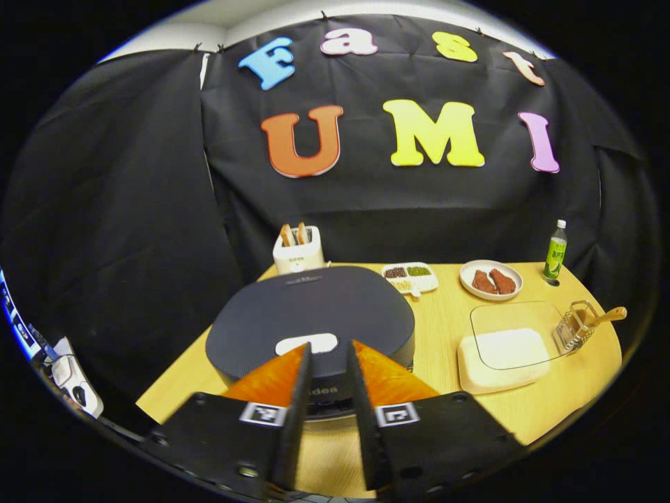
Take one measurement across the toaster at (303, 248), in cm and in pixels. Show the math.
True size ≈ 12.8 cm
Edges: (273, 255), (321, 245)
Size in pixels = √((321 − 273)² + (255 − 245)²) = 49 px
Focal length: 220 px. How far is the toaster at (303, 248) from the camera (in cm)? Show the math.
Depth = focal length × true size / size in pixels = 220 × 12.8 / 49 = 57.5 cm
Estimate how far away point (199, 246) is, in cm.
81.7
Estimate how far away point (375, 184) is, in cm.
77.1
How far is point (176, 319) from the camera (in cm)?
74.6
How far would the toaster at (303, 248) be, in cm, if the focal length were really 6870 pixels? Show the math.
Depth = focal length × true size / size in pixels = 6870 × 12.8 / 49 = 1794.6 cm
